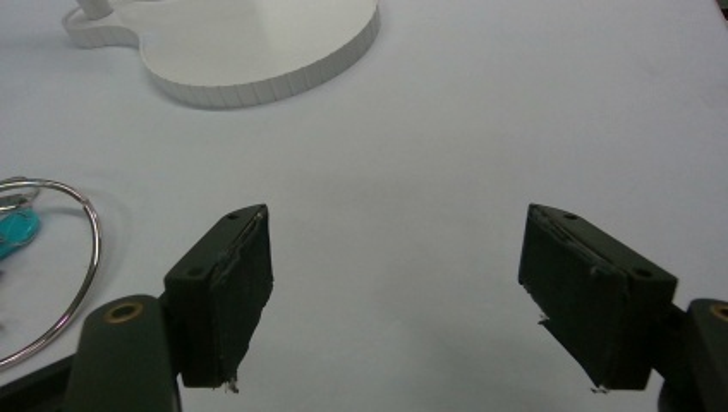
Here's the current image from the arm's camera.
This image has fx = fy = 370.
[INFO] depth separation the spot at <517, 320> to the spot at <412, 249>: 0.021 m
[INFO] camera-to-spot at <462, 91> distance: 0.209 m
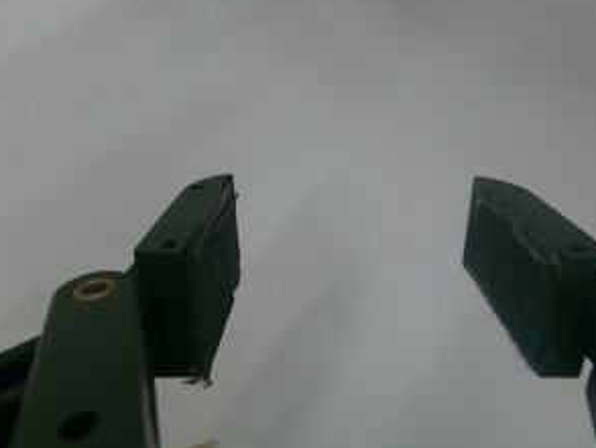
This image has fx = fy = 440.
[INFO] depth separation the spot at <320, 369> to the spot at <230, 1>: 0.077 m
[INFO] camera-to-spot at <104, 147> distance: 0.190 m
